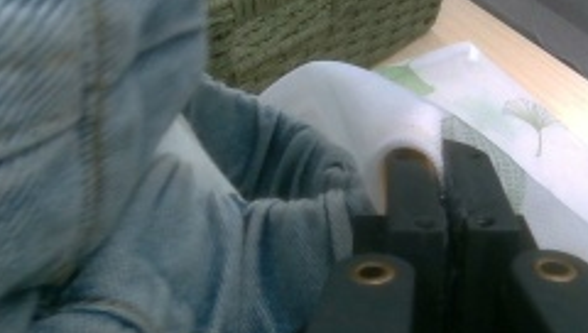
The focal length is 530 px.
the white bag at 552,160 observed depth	37.9 cm.
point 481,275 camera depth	7.5 cm.
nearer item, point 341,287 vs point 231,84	Point 341,287.
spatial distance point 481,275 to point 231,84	25.0 cm.
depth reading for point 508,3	170.7 cm.
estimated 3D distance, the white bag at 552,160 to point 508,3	153.4 cm.
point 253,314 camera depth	13.5 cm.
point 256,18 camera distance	28.6 cm.
